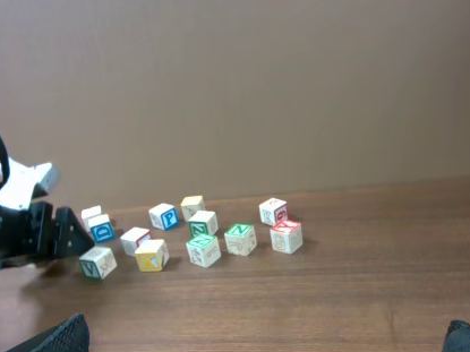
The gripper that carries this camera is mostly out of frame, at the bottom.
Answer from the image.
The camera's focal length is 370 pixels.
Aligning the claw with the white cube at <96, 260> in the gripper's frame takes 217 millimetres to the left and 188 millimetres down.
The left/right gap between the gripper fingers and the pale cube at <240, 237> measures 34 millimetres to the left.
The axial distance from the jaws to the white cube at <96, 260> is 319 millimetres.
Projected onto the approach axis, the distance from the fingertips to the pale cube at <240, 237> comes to 335 millimetres.
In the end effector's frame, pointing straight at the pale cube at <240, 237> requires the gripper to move down.
